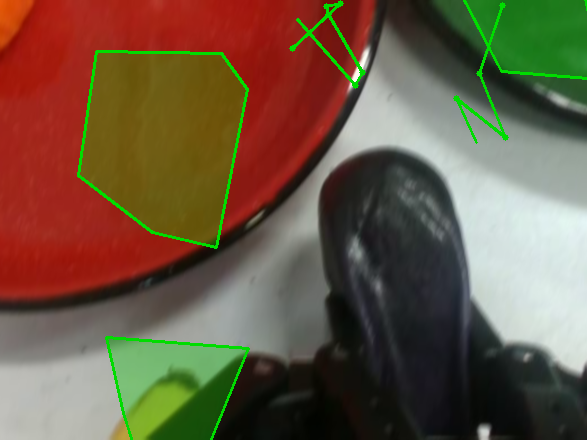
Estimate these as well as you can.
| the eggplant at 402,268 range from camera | 16.3 centimeters |
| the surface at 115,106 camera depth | 27.2 centimeters |
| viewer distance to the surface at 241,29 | 27.6 centimeters |
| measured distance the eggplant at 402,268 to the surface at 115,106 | 15.6 centimeters |
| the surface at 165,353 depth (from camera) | 24.4 centimeters |
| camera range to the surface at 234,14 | 27.9 centimeters |
